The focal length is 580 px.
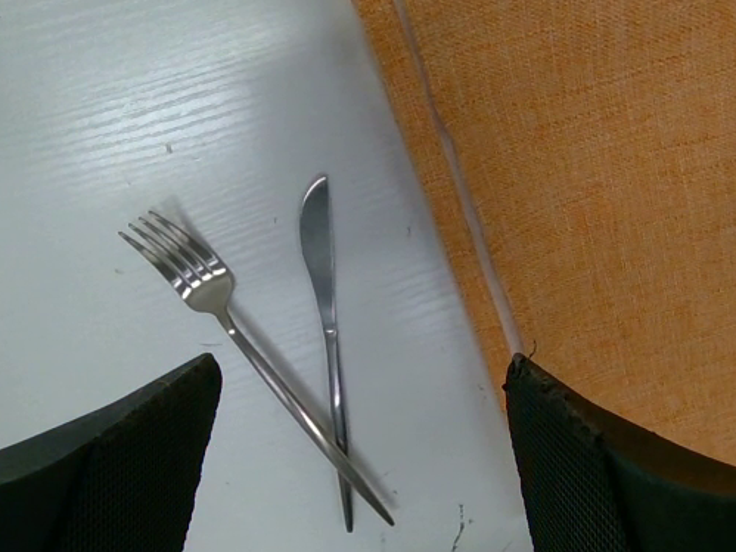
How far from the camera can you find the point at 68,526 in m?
0.08

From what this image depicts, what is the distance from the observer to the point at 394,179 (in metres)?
0.27

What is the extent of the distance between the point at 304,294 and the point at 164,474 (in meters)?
0.18

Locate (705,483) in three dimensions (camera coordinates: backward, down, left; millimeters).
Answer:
(-68, 25, -41)

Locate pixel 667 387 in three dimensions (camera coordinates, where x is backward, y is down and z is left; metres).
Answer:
(-0.320, 0.063, -0.170)

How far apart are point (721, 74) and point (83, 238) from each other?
0.987 ft

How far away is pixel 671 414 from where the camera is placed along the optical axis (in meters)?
0.33

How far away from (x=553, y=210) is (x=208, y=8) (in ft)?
0.57

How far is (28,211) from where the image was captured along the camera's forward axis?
0.27m

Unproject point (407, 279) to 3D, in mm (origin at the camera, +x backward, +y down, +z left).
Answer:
(-292, 2, -20)

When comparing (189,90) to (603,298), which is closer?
(189,90)

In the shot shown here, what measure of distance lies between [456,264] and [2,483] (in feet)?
0.74

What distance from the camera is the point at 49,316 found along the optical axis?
0.28m

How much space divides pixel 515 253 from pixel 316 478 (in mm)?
175

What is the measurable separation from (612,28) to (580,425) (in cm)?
20.7

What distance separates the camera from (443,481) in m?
0.34

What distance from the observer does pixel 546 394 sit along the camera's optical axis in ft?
0.37

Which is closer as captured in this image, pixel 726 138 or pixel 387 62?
pixel 387 62

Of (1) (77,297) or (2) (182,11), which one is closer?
(2) (182,11)

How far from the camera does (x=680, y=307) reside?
11.87 inches

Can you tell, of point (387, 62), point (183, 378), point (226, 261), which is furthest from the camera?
point (226, 261)

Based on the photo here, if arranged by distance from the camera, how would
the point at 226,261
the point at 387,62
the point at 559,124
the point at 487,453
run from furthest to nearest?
the point at 487,453 > the point at 226,261 > the point at 559,124 > the point at 387,62

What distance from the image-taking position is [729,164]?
10.82 inches
